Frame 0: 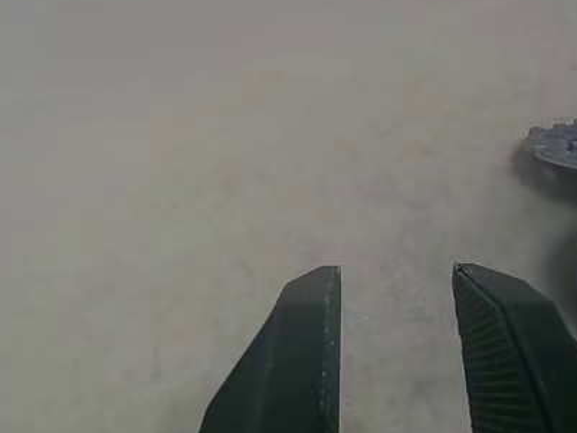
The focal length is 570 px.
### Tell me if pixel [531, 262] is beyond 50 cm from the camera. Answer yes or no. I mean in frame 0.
No

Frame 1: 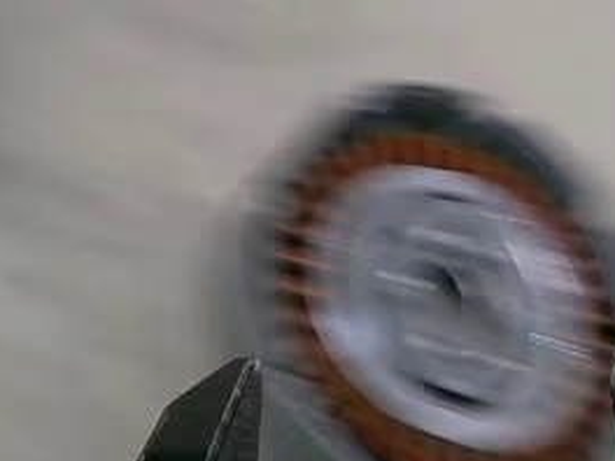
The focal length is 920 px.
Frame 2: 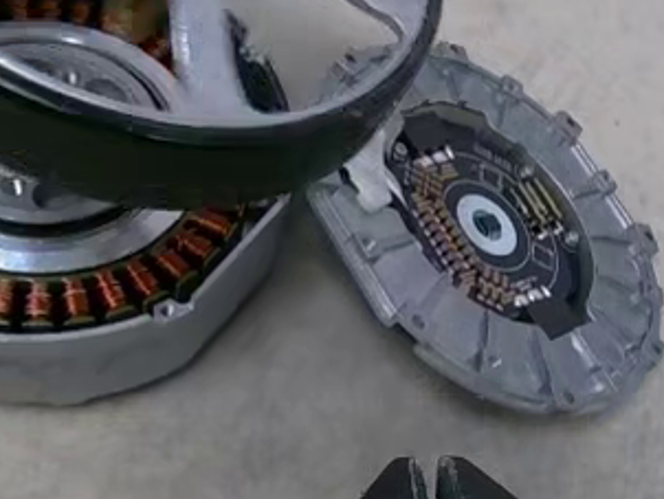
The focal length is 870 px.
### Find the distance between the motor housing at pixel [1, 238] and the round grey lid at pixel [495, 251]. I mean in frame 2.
Approx. 9.0 cm

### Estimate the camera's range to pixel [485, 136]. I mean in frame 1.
Approx. 16.8 cm

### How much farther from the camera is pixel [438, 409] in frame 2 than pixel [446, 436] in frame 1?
2.5 cm

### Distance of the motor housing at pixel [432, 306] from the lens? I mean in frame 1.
Approx. 14.7 cm

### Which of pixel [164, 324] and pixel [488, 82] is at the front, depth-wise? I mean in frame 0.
Pixel [164, 324]

